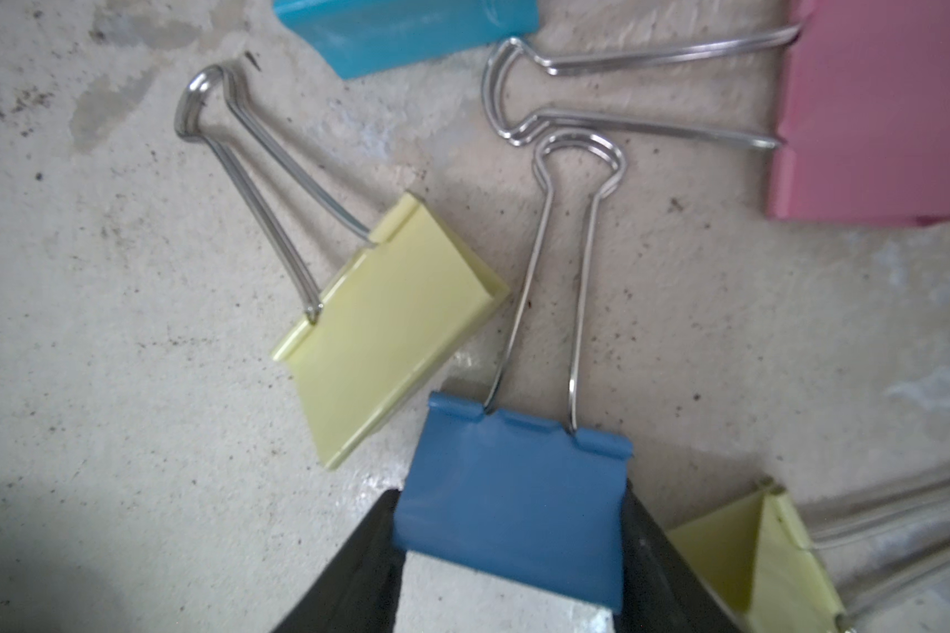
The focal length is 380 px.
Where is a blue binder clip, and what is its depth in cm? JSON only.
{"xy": [378, 20], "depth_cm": 7.8}
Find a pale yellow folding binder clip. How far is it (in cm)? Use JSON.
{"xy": [415, 293], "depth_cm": 7.9}
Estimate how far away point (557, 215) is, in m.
0.093
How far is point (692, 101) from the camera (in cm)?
8.7
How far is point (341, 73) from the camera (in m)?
0.092
